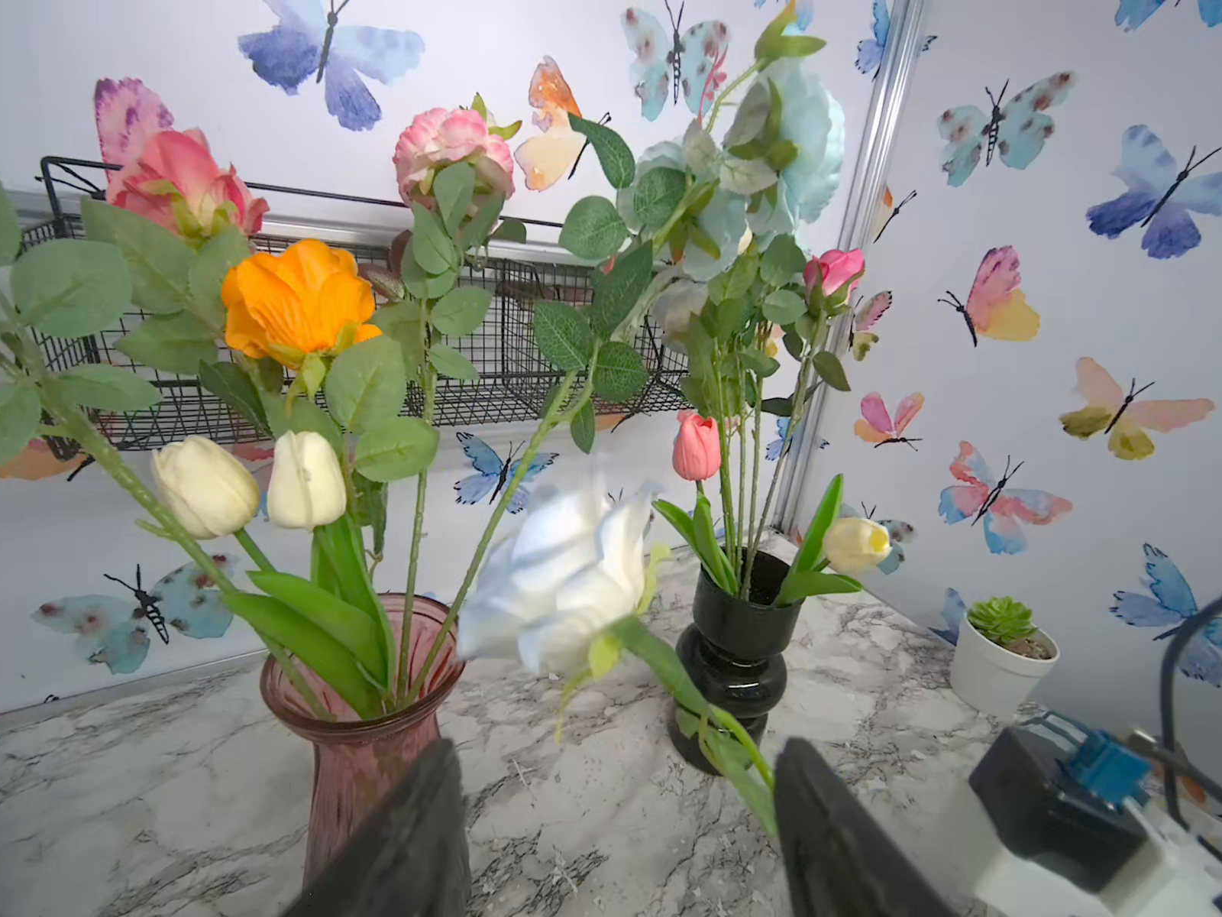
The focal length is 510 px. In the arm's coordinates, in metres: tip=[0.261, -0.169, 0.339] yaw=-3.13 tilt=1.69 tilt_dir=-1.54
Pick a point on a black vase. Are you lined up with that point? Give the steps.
Black vase: at (733, 659)
Spot straight below the gripper: below the picture
Offset right in the picture ≈ 0.136 m
Offset up in the picture ≈ 0.296 m
Picture right, in the arm's axes = (cos(yaw), sin(yaw)) = (cos(-3.13), sin(-3.13)) = (-1.000, -0.012)
Picture up, in the arm's axes = (-sin(yaw), cos(yaw)) = (0.012, -1.000)
Move = offset right × picture right + offset up × picture up = 0.136 × (-1.000, -0.012) + 0.296 × (0.012, -1.000) = (-0.132, -0.298) m
New position = tip + move = (0.261, -0.169) + (-0.132, -0.298) = (0.129, -0.467) m
Distance to move = √((-0.132)² + (-0.298)²) = 0.326 m
Lined up (within 0.02 m)? 0.326 ≥ 0.02, so no
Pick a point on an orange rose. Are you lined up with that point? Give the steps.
Orange rose: at (295, 298)
Spot straight below the gripper: below the picture
Offset right in the picture ≈ -0.170 m
Offset up in the picture ≈ 0.205 m
Picture right, in the arm's axes = (cos(yaw), sin(yaw)) = (cos(-3.13), sin(-3.13)) = (-1.000, -0.012)
Picture up, in the arm's axes = (-sin(yaw), cos(yaw)) = (0.012, -1.000)
Move = offset right × picture right + offset up × picture up = -0.170 × (-1.000, -0.012) + 0.205 × (0.012, -1.000) = (0.172, -0.203) m
New position = tip + move = (0.261, -0.169) + (0.172, -0.203) = (0.433, -0.372) m
Distance to move = √(0.172² + (-0.203)²) = 0.266 m
Lined up (within 0.02 m)? 0.266 ≥ 0.02, so no
